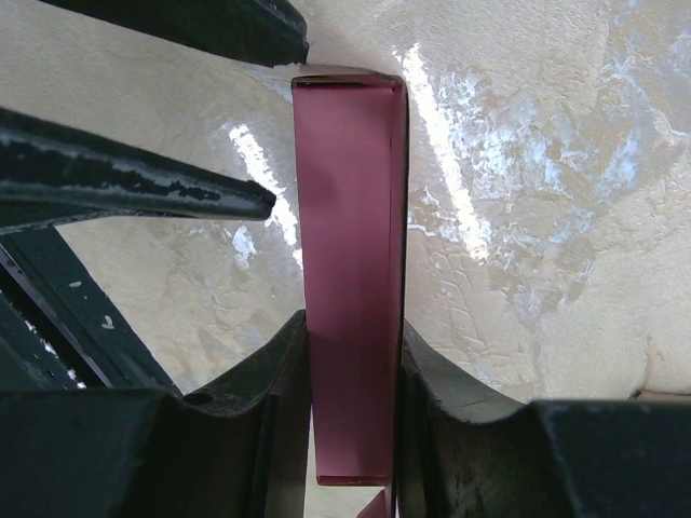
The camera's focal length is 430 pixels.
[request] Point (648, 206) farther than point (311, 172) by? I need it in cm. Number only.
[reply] 8.6
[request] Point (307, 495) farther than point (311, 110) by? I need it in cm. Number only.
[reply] 16.0
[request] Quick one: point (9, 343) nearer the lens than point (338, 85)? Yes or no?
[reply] no
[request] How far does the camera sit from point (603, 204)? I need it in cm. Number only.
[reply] 18.9
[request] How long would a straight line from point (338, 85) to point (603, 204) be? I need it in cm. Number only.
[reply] 14.9
